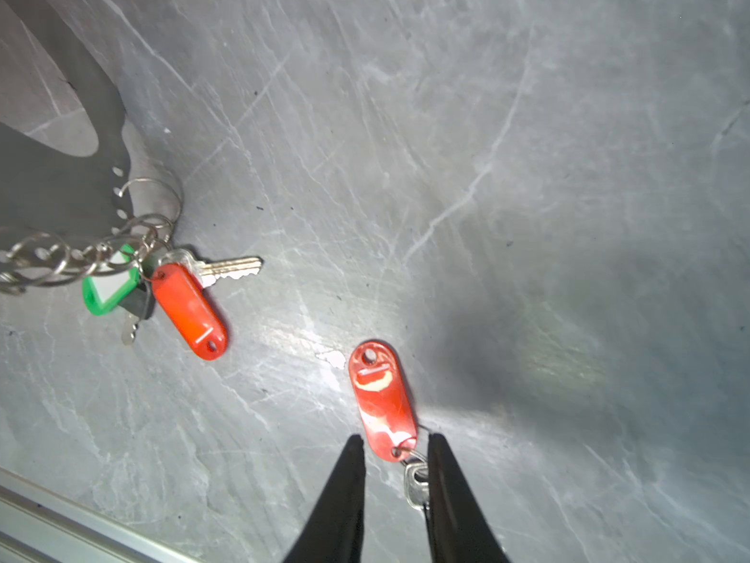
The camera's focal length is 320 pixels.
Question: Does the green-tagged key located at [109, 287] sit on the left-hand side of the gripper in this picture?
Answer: yes

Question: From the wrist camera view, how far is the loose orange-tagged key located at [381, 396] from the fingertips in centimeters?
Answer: 4.4cm

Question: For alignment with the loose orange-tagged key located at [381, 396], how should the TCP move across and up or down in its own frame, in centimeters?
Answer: left 0.4cm / down 2.1cm

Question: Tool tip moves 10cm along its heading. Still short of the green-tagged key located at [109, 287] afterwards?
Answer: no

